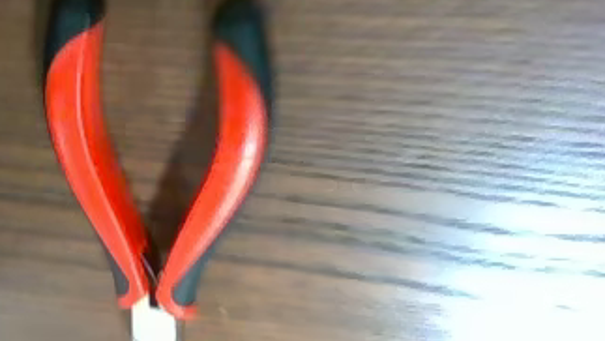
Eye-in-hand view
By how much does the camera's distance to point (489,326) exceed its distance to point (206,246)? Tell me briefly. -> Seen from the camera, point (489,326) lies further off than point (206,246) by about 2.2 centimeters.
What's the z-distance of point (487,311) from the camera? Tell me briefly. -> Point (487,311) has a depth from the camera of 16.4 centimeters.
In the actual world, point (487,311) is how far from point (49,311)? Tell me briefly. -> The straight-line distance between point (487,311) and point (49,311) is 12.1 centimeters.
